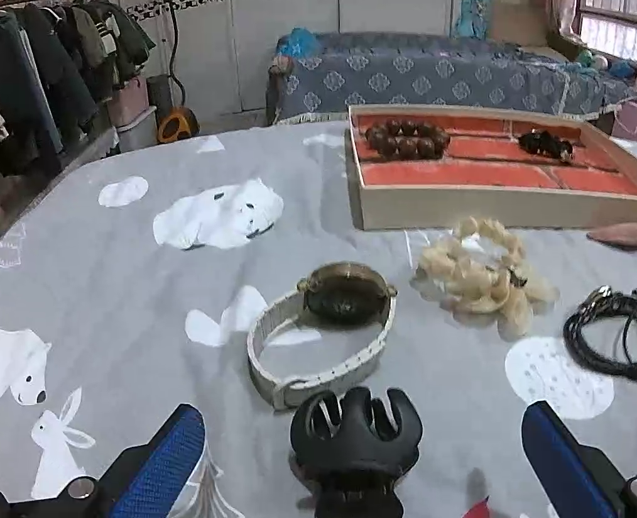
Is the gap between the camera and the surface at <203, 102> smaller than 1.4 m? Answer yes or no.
no

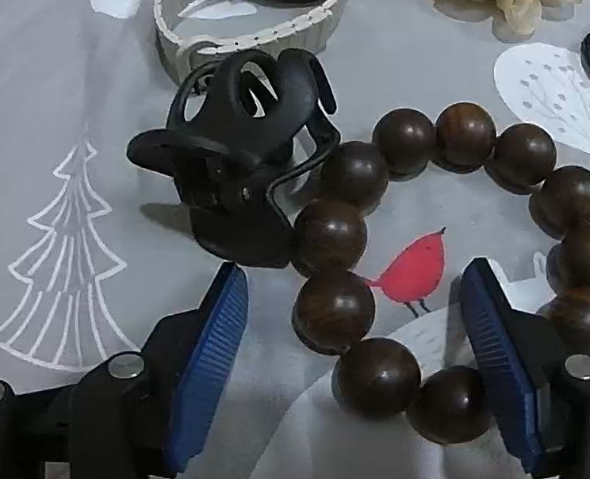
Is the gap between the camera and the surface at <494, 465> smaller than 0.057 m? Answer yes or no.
no

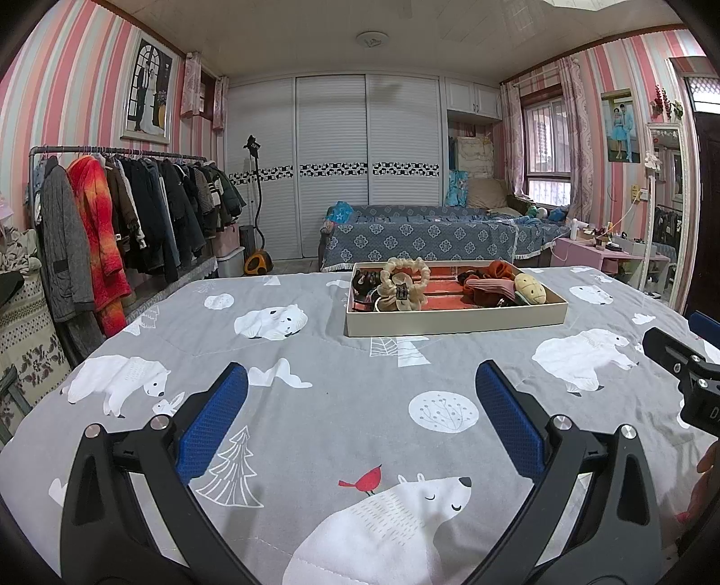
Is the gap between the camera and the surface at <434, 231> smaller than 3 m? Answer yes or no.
yes

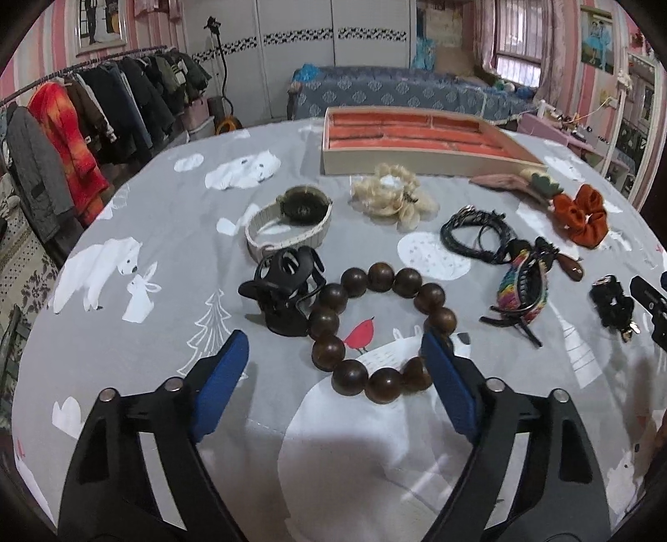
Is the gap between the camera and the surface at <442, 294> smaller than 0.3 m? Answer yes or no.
yes

